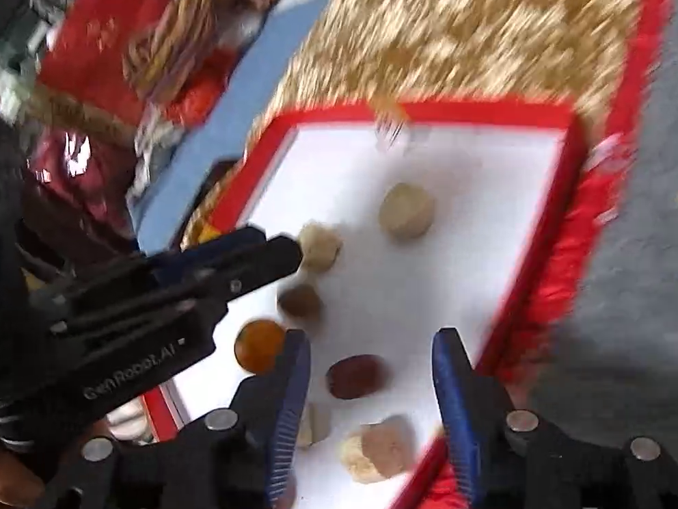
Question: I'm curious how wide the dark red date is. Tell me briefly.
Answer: About 2.0 centimetres, judging by the image.

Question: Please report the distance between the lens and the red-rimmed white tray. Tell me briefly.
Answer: The red-rimmed white tray sits about 18.1 centimetres away.

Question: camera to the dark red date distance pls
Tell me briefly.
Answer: 18.7 centimetres, roughly.

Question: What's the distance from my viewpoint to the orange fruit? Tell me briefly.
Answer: 20.9 centimetres from the camera.

